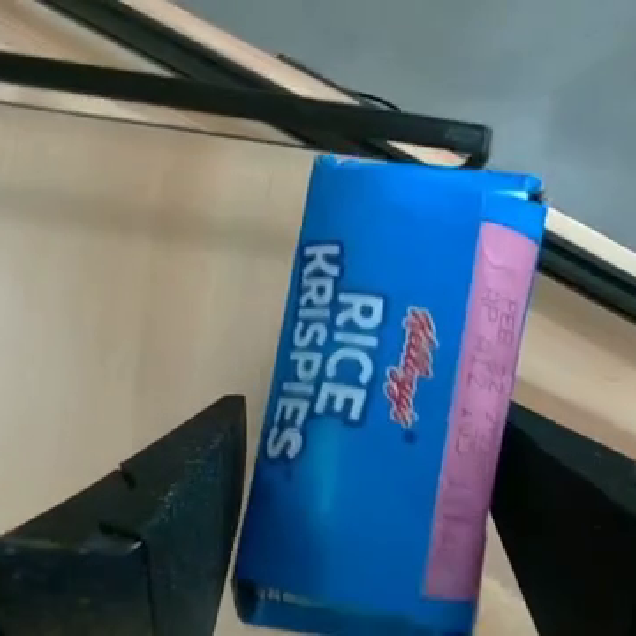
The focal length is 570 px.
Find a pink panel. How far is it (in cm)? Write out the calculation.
Location: (470, 513)
Opposite edges: (450, 600), (509, 228)
Span in the image = sqrt((509 - 450)^2 + (600 - 228)^2) = 377 px
Real span ≈ 5.2 cm
Depth = focal length * real span / span in the image = 570 * 5.2 / 377 = 7.9 cm
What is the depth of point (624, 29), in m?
1.379
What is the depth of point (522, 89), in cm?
133.9
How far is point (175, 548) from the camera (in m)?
0.067
